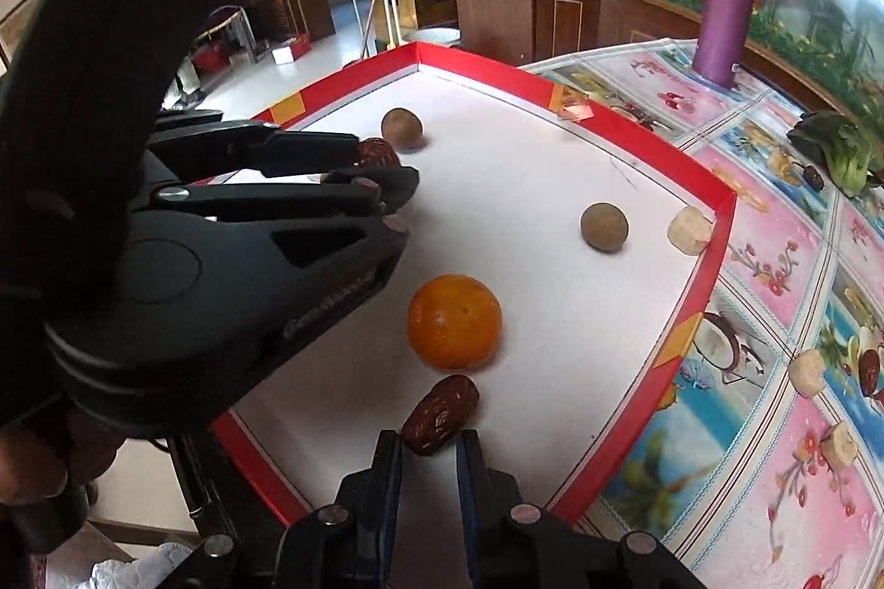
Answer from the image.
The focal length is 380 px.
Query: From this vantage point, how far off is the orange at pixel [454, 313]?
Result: ~123 millimeters
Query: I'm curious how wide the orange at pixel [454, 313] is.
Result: ~32 millimeters
